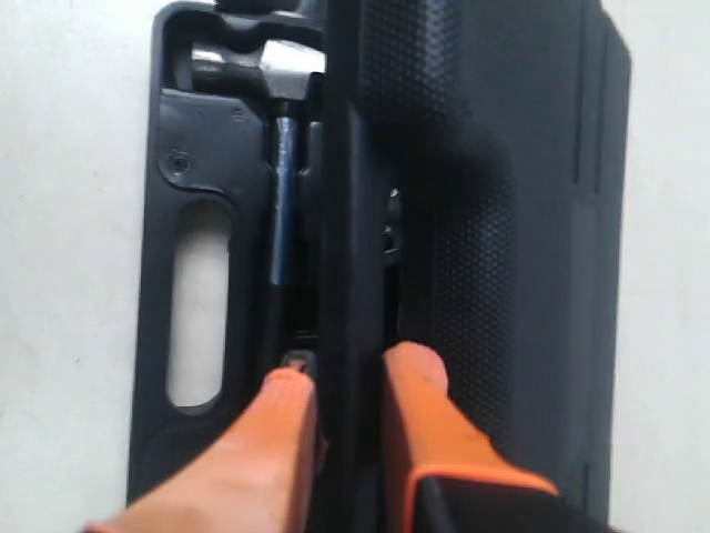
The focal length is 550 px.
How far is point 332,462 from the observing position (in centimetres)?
11.0

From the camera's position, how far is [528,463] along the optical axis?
5.98 inches

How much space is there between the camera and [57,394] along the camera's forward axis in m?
0.25

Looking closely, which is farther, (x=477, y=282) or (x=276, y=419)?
(x=477, y=282)

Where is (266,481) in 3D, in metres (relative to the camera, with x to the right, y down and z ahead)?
(-0.011, 0.030, 0.069)

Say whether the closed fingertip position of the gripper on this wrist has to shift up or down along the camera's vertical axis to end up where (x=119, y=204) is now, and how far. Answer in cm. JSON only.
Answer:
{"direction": "up", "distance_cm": 5.0}

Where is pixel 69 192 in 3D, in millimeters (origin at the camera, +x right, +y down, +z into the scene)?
(-129, -23, 251)

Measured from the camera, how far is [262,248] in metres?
0.23

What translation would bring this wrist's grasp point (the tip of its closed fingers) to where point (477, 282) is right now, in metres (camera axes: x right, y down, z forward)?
(0.033, -0.022, 0.023)

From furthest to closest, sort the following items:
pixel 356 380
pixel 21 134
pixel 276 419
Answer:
1. pixel 21 134
2. pixel 356 380
3. pixel 276 419

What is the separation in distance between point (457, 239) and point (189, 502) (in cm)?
9.8

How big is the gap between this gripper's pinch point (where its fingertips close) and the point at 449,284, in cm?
4.1

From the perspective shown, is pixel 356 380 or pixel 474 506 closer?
pixel 474 506

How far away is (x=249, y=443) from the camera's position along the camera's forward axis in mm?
79

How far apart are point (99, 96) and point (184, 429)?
6.09 inches

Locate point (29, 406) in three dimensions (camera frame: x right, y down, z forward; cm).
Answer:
(-14.4, 7.2, 24.5)

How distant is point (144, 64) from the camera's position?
26.0 centimetres

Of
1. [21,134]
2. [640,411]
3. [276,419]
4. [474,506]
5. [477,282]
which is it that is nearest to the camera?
[474,506]

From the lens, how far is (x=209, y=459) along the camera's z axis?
0.245 feet

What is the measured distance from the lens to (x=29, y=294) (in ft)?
0.81

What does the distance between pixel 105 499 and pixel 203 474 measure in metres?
0.22

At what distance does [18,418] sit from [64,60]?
0.16m

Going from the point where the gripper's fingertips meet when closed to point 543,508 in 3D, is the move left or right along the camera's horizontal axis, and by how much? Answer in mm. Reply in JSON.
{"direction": "right", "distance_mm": 23}

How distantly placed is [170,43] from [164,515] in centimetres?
21.5

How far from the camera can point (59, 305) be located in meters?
0.25

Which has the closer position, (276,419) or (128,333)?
(276,419)

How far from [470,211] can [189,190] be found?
132mm
